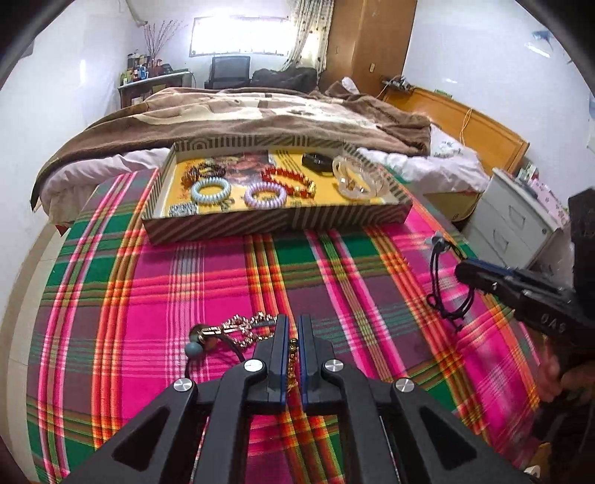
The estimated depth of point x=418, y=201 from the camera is 36 cm.
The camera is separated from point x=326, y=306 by 19 cm.
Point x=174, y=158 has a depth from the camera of 33 cm.
